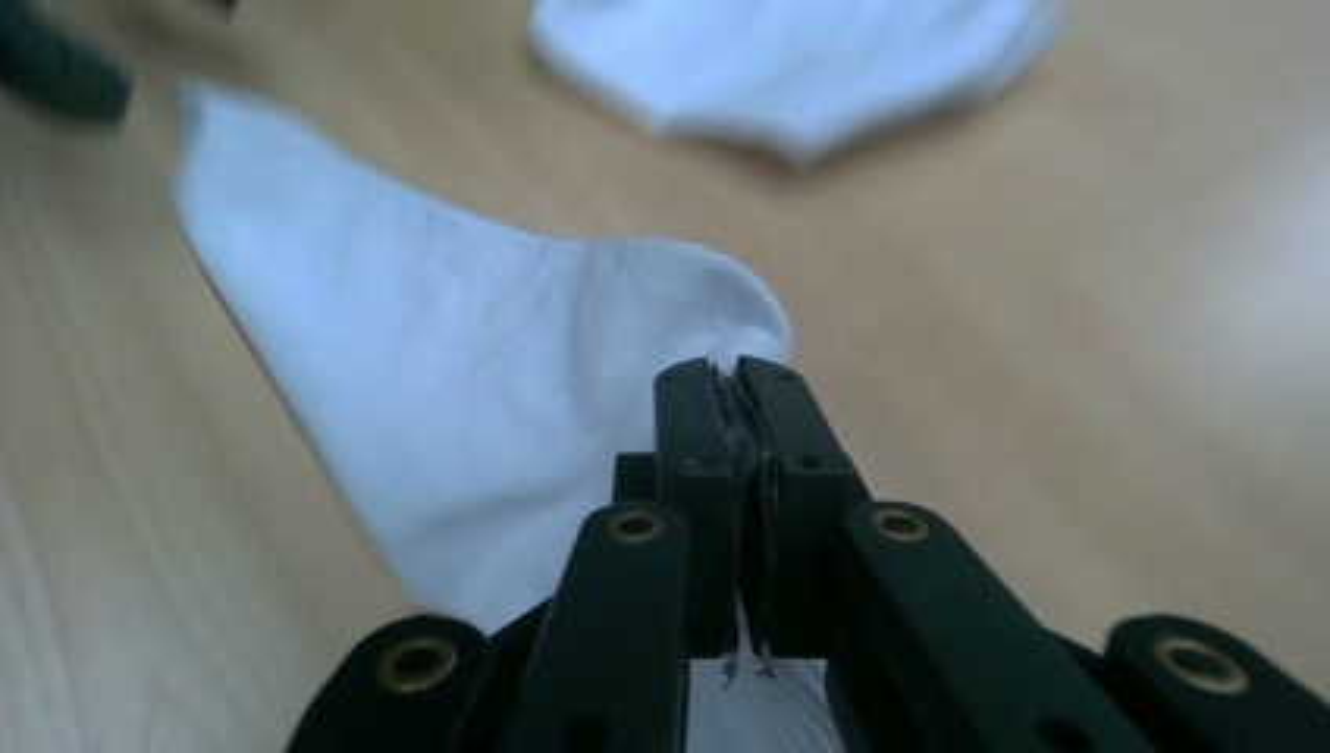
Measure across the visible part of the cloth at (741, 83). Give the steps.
Real span ≈ 12.8 cm
Edge pixels: (572, 83), (1008, 83)
Span in the image = 1008 − 572 = 436 px
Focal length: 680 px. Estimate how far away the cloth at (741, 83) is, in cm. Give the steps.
Depth = focal length × real span / span in the image = 680 × 12.8 / 436 = 20.0 cm
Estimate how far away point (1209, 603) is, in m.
0.139
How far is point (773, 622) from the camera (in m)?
0.077
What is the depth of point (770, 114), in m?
0.184
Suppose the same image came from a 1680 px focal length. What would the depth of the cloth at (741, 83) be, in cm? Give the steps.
Depth = focal length × real span / span in the image = 1680 × 12.8 / 436 = 49.3 cm
